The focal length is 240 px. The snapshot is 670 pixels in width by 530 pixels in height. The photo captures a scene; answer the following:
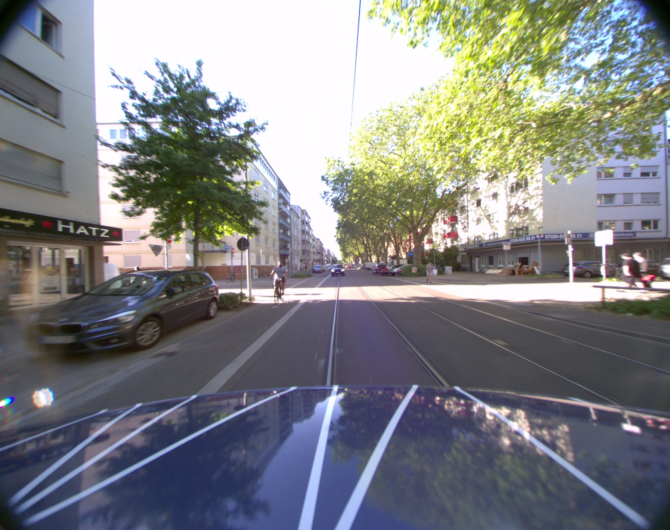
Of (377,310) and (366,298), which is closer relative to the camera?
(377,310)

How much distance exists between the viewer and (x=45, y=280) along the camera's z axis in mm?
8824

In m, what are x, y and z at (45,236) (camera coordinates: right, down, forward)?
(-10.35, -1.10, 8.37)

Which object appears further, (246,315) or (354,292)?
(354,292)

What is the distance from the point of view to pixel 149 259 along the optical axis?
1013 inches

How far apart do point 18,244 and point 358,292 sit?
1387 cm

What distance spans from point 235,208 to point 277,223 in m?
33.0

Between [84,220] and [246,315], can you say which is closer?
[246,315]

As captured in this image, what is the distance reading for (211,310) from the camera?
7.39 m

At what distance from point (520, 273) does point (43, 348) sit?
3236cm

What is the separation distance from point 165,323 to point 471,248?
3905 cm

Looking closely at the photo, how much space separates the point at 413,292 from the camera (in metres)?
13.8

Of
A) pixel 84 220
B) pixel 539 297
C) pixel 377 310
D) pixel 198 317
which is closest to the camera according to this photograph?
pixel 198 317

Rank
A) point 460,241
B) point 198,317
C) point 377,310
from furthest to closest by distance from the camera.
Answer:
1. point 460,241
2. point 377,310
3. point 198,317

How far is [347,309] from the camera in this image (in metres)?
8.91

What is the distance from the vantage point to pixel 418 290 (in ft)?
48.6

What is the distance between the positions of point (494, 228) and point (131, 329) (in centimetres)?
3857

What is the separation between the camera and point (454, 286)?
16.9m

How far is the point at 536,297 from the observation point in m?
11.2

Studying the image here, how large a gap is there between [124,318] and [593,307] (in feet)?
41.2

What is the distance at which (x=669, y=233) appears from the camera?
2448cm

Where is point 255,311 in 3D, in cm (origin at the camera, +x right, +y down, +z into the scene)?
(-328, 176, 950)

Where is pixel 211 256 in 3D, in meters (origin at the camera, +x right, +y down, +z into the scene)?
(-15.23, -1.41, 28.59)
